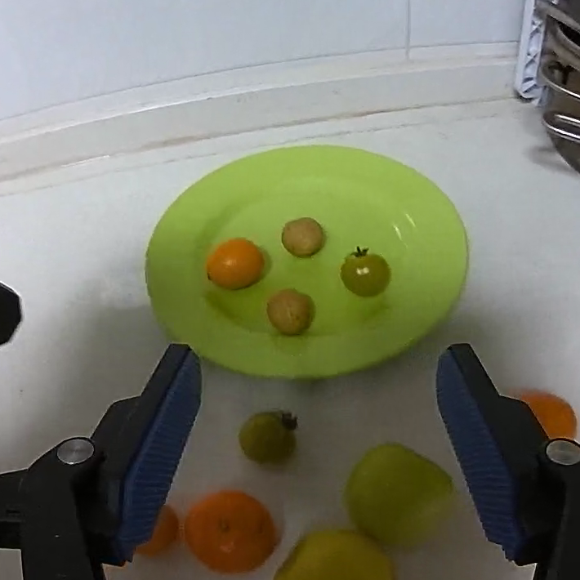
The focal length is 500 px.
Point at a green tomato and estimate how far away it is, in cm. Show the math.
Pixel: (365, 273)
Edges: (346, 257), (384, 289)
Size in the image = √((384 - 346)² + (289 - 257)²) = 50 px
Physical size ≈ 3.1 cm
Distance from the camera = focal length · physical size / size in the image = 500 · 3.1 / 50 = 31.0 cm
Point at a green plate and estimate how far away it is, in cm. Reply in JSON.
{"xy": [418, 220], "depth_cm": 36.2}
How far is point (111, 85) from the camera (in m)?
0.447
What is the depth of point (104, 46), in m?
0.420
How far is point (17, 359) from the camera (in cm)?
29.5
